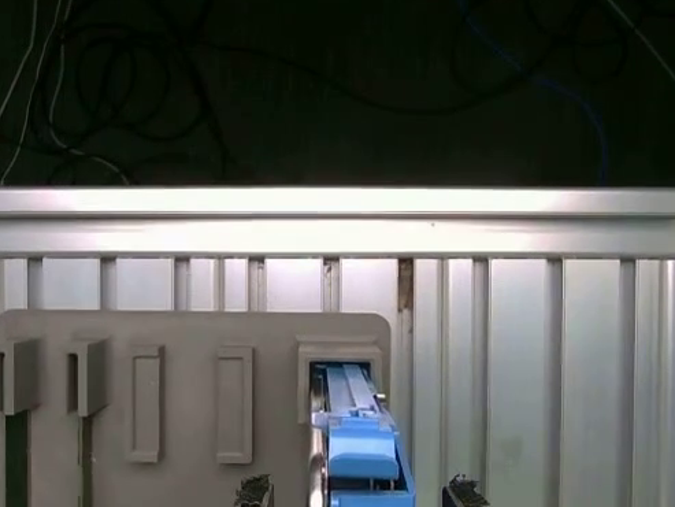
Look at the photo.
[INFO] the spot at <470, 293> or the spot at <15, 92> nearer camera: the spot at <470, 293>
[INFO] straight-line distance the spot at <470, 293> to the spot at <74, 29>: 1.153 metres
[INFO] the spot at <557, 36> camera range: 1.157 metres
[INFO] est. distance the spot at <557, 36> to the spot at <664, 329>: 1.030 metres
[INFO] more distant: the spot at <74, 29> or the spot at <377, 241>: the spot at <74, 29>
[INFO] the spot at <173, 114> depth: 1.127 metres
